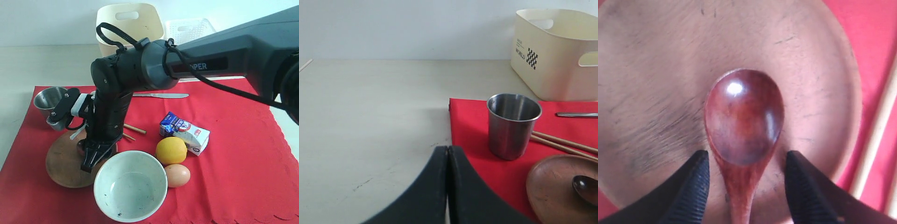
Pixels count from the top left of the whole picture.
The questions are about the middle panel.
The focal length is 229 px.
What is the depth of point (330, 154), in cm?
35.7
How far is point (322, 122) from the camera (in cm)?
42.2
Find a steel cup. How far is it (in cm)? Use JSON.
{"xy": [513, 123], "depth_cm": 30.1}
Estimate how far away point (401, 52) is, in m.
0.652
